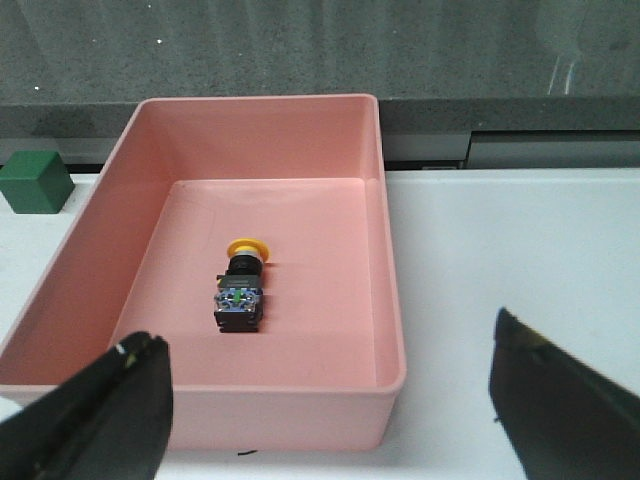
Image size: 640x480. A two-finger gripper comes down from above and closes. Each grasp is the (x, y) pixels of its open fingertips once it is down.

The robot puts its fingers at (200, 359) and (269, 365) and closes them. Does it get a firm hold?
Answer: No

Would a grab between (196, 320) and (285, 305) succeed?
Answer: Yes

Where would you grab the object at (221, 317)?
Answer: [[207, 309], [275, 308]]

